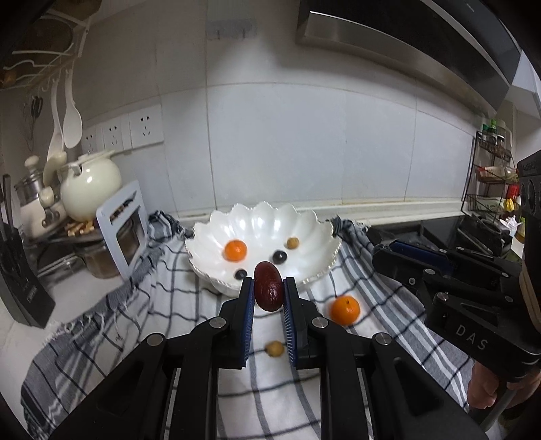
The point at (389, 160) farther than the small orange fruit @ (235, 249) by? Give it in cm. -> 11 centimetres
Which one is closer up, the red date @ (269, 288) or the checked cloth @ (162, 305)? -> the red date
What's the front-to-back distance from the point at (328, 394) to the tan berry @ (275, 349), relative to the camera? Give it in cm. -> 19 centimetres
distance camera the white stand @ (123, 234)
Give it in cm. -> 36 centimetres
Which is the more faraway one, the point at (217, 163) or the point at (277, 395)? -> the point at (217, 163)
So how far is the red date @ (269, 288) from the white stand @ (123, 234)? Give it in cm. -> 39 centimetres
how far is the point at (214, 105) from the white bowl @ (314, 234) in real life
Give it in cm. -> 36 centimetres
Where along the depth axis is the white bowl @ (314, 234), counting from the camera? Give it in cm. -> 44 centimetres
